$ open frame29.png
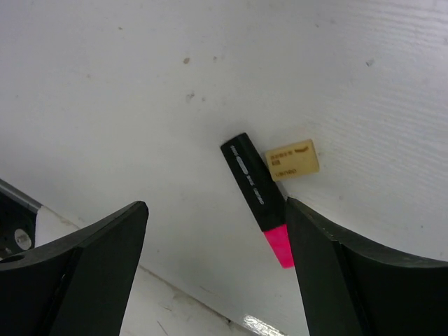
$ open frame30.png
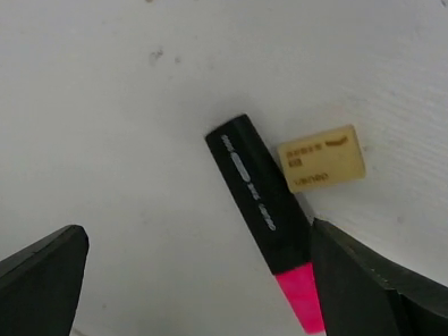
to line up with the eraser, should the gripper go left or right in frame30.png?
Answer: right
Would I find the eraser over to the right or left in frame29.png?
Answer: right
